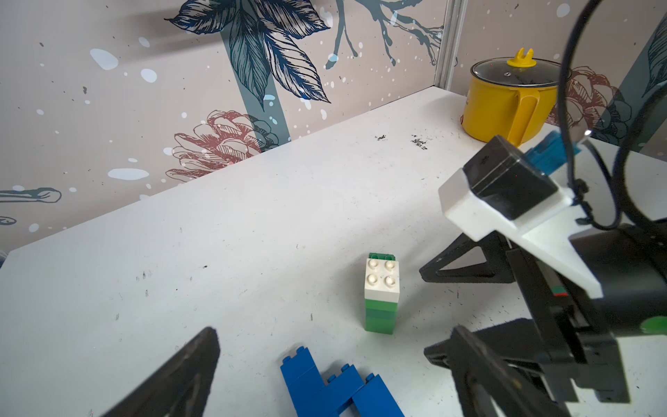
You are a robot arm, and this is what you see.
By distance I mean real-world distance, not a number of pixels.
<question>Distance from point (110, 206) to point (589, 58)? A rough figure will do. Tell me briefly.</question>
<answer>Roughly 108 cm in a straight line.</answer>
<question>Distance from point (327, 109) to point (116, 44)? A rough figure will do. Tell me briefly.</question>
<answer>Roughly 45 cm in a straight line.</answer>
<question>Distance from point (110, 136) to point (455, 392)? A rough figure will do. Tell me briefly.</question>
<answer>Roughly 67 cm in a straight line.</answer>
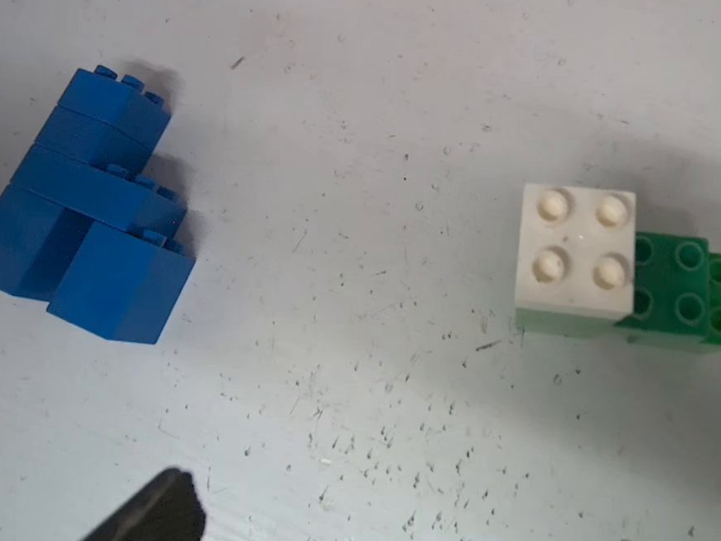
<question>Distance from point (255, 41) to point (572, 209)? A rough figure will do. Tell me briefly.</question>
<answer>Roughly 22 cm in a straight line.</answer>
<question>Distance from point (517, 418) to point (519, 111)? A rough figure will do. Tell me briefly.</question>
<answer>Roughly 13 cm in a straight line.</answer>
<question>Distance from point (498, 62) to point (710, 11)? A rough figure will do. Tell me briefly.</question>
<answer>Roughly 11 cm in a straight line.</answer>
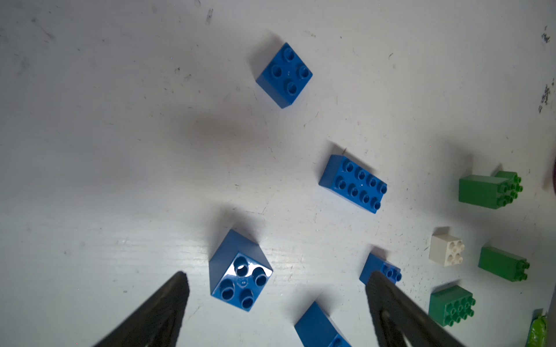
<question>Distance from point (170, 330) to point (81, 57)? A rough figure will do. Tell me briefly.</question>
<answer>Roughly 16 cm in a straight line.</answer>
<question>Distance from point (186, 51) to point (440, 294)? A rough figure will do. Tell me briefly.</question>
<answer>Roughly 41 cm in a straight line.</answer>
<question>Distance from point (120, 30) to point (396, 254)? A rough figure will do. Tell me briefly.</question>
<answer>Roughly 33 cm in a straight line.</answer>
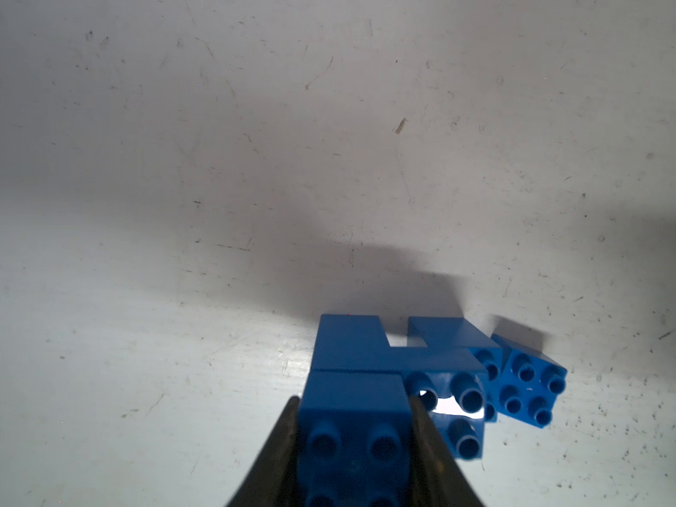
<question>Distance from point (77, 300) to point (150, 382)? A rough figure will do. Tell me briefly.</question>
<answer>Roughly 5 cm in a straight line.</answer>
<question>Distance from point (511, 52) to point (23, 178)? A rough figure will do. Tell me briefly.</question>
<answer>Roughly 25 cm in a straight line.</answer>
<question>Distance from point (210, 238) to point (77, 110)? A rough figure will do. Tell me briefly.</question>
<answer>Roughly 9 cm in a straight line.</answer>
